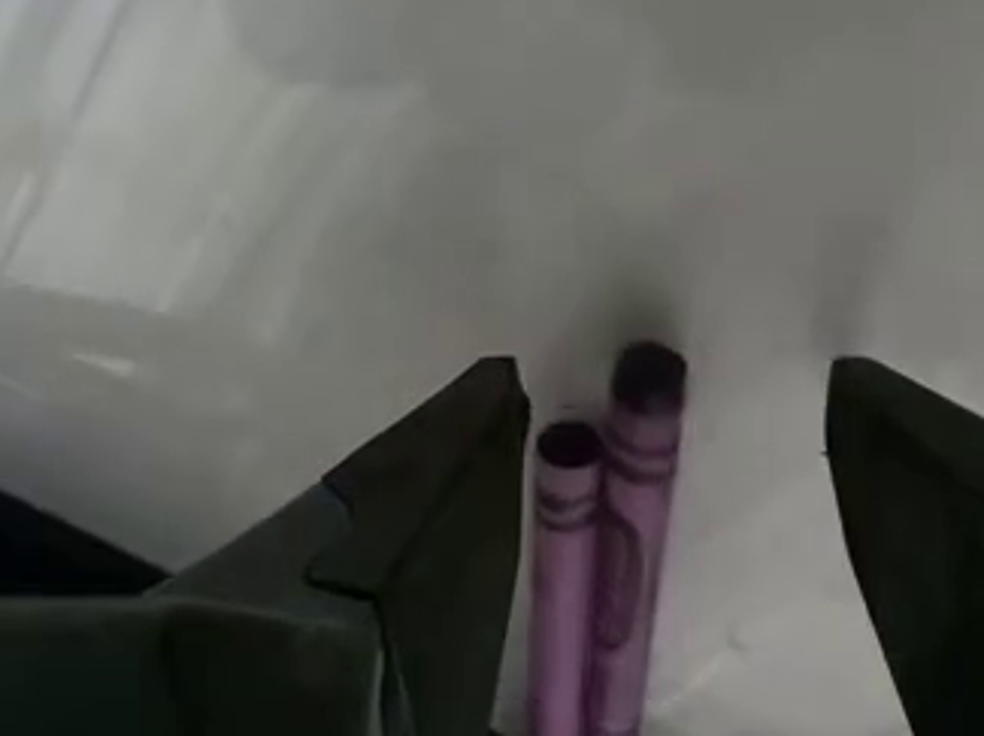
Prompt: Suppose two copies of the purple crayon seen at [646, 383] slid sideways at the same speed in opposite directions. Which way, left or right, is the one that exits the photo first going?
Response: right

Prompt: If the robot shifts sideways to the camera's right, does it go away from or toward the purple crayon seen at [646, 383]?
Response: toward

